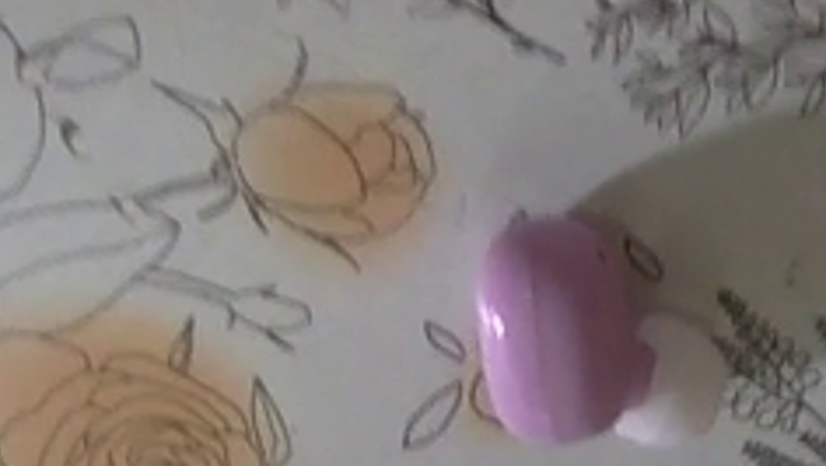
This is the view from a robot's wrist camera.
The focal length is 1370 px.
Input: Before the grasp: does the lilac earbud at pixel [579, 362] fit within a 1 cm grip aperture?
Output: Nope
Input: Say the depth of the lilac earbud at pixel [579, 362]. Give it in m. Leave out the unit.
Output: 0.127
